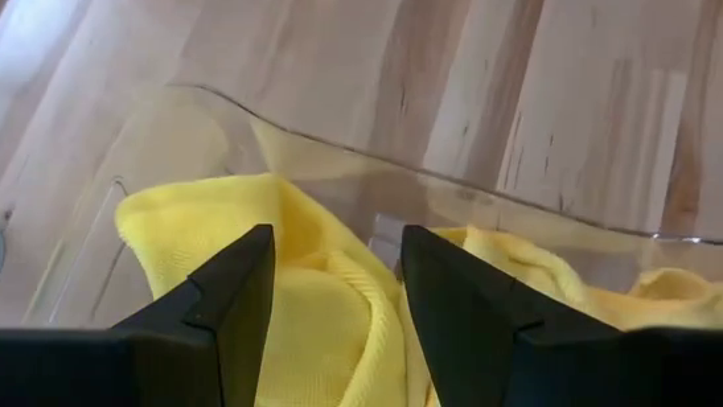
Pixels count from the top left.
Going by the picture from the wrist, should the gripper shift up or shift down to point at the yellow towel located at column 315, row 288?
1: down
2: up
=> 1
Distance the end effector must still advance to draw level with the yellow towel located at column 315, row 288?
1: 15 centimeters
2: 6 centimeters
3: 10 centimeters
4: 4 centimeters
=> 2
